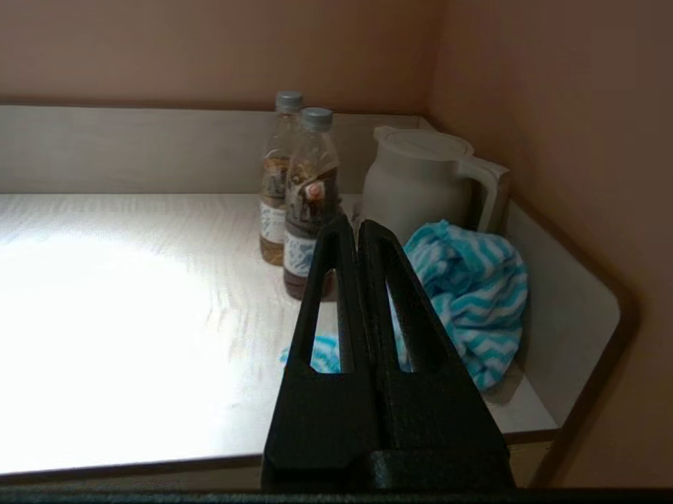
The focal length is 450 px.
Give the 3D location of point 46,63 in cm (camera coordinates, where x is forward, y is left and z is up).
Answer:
(66.4, 43.9, 28.6)

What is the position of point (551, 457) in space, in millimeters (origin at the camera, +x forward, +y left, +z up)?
(470, -222, -213)

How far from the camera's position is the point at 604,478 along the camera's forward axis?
420mm

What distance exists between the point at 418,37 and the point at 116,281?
1.958 feet

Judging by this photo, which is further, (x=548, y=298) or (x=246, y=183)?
(x=246, y=183)

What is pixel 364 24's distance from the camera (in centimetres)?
71.3

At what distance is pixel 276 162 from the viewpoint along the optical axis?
1.889 feet

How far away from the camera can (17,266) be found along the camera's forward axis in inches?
23.43

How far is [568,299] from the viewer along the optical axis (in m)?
0.43

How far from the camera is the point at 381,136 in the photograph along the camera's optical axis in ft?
1.84

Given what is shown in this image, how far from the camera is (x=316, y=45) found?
2.363 feet

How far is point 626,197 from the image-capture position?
15.41 inches

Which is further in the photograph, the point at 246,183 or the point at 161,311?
the point at 246,183

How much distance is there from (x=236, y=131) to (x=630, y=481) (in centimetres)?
69.1

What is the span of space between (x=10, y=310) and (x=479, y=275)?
1.766ft

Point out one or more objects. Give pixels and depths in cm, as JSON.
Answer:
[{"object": "crumpled blue-and-white striped cloth", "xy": [469, 293], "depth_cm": 46.5}]

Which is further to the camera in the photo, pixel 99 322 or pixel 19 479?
pixel 99 322

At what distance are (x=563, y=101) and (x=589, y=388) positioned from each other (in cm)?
28.2
